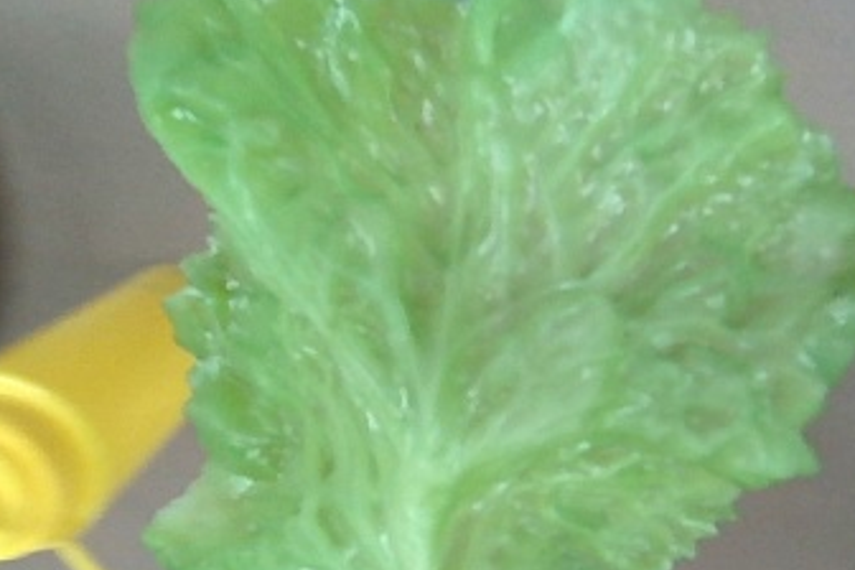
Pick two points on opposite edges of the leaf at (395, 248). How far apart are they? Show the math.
Real size ~ 12.6 cm
Edge pixels: (133, 38), (728, 516)
Apparent size = sqrt((728 - 133)**2 + (516 - 38)**2) = 763 px
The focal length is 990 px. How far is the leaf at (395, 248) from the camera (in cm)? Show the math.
Distance = focal length * real size / apparent size = 990 * 12.6 / 763 = 16.3 cm
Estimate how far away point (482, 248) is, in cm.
15.3
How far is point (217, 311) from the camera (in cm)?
15.2
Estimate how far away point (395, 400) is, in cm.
15.6
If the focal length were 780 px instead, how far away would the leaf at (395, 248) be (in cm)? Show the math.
Distance = focal length * real size / apparent size = 780 * 12.6 / 763 = 12.9 cm
